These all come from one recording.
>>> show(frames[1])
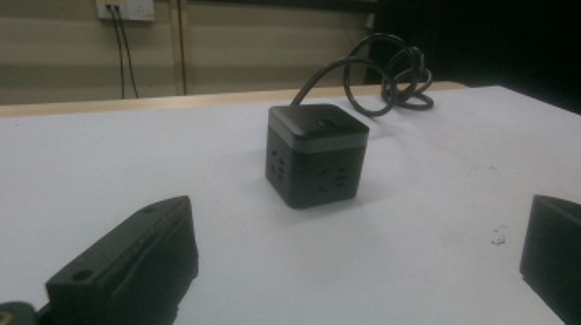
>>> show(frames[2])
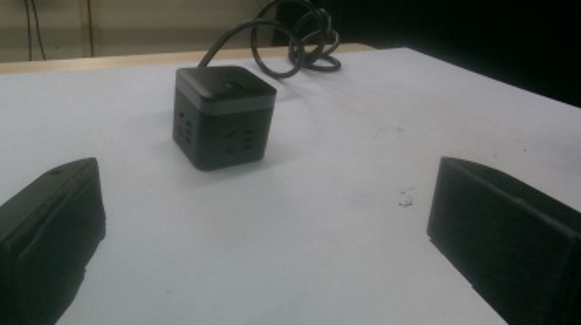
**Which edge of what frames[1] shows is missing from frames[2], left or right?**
Left.

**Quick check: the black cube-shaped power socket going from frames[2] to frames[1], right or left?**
Right.

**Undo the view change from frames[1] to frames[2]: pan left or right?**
Left.

